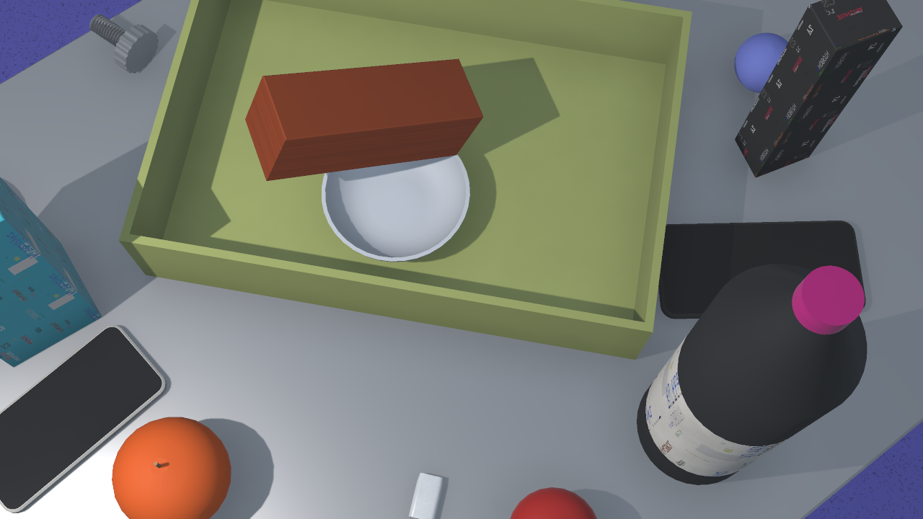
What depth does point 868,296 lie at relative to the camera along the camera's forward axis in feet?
2.828

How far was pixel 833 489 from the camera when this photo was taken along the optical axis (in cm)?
81.2

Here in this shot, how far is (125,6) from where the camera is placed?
72.91 inches

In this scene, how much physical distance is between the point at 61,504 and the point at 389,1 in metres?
0.461

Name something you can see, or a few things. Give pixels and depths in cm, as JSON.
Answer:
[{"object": "box", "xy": [815, 80], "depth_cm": 74.7}, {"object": "bowl", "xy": [397, 207], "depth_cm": 87.5}]

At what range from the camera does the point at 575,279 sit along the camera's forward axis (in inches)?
33.88

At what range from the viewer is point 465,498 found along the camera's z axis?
0.806 m

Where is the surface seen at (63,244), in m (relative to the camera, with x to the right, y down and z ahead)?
(-0.309, -0.012, 0.868)

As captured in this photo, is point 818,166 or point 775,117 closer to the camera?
point 775,117

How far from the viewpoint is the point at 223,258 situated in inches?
30.96

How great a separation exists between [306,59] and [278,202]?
5.06 inches

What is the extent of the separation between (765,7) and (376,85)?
0.365 m

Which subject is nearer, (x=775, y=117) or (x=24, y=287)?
(x=24, y=287)

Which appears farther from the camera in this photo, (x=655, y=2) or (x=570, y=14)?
(x=655, y=2)

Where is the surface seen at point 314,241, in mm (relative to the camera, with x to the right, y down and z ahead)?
(-114, -14, 868)

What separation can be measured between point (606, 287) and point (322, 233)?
223mm

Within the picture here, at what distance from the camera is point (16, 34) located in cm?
183.2

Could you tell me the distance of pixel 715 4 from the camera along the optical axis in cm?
94.9
